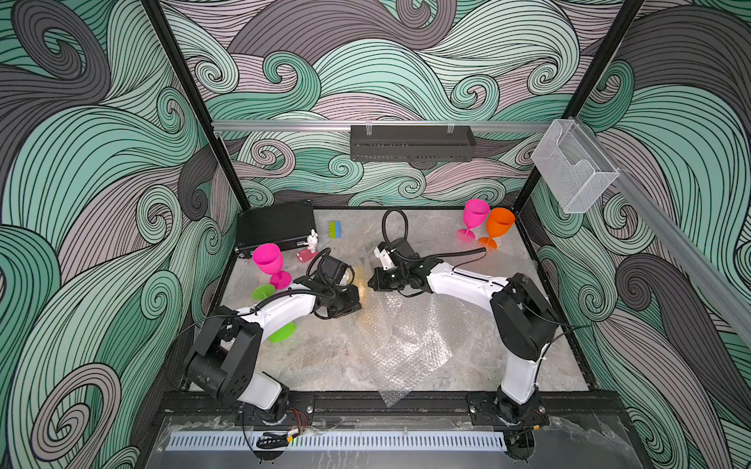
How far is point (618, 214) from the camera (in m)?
0.78
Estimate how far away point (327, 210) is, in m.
1.23
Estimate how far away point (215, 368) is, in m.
0.44
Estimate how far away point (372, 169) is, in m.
1.13
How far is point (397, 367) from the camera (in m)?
0.82
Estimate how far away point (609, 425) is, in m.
0.72
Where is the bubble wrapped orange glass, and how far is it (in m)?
(500, 221), 0.979 m
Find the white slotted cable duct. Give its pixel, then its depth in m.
(485, 440), 0.710 m
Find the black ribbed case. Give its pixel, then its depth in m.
(289, 223), 1.197 m
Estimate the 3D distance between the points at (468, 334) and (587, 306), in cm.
38.5
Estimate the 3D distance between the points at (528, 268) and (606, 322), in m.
0.27
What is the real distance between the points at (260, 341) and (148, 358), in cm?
48.7
